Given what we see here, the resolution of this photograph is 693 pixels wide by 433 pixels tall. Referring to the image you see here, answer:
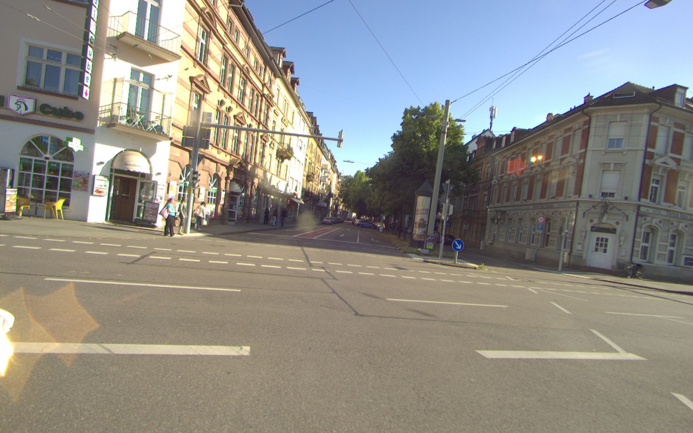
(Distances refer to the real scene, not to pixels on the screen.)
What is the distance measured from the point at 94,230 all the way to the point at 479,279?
1396cm

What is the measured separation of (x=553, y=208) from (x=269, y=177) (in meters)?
26.7

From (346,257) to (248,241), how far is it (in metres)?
5.15

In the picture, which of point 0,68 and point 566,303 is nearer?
point 566,303

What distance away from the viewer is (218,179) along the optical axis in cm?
2574

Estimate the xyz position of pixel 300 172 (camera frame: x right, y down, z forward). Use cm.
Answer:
(-736, -802, 5497)

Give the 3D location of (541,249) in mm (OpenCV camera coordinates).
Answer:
(16394, 1915, 30191)

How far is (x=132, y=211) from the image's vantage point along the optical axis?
18.9 metres

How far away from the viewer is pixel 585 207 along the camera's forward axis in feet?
83.3

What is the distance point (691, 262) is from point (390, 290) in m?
28.9

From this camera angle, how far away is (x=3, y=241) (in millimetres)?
8578

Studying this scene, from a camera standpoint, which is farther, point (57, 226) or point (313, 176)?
point (313, 176)

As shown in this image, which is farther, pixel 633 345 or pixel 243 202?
pixel 243 202

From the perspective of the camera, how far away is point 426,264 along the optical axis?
52.3 feet

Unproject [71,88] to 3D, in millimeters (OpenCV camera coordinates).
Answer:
(-12176, -5835, 15658)

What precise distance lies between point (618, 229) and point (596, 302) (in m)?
17.4

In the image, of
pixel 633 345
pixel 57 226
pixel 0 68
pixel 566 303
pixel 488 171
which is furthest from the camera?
pixel 488 171

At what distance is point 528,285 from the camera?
1309 cm

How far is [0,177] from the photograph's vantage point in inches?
571

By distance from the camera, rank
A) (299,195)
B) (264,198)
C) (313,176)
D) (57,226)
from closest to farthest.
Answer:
(57,226) → (264,198) → (299,195) → (313,176)

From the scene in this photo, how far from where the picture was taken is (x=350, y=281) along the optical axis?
8.86 meters

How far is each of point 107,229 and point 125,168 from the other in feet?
14.3

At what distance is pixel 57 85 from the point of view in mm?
17808
